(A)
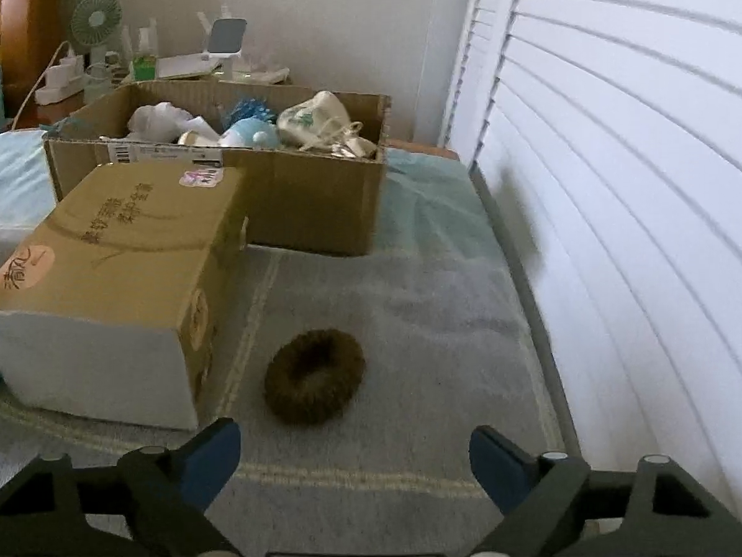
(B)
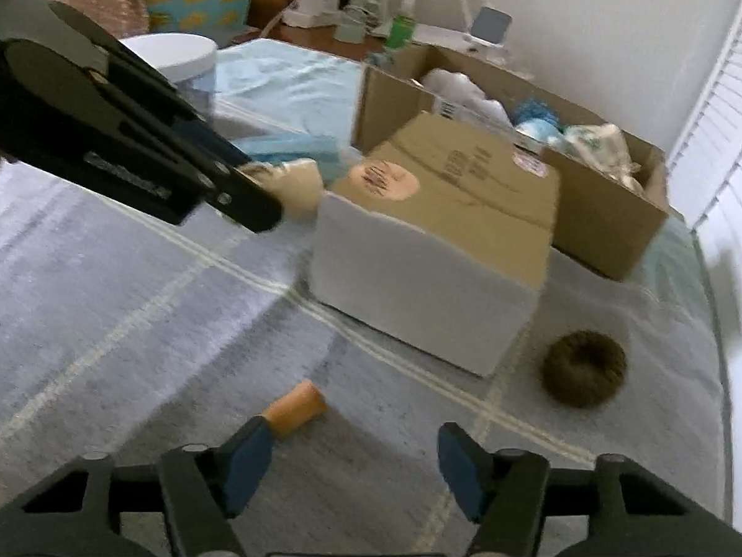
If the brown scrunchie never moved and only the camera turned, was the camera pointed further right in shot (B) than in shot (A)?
No.
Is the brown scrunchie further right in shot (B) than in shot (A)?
Yes.
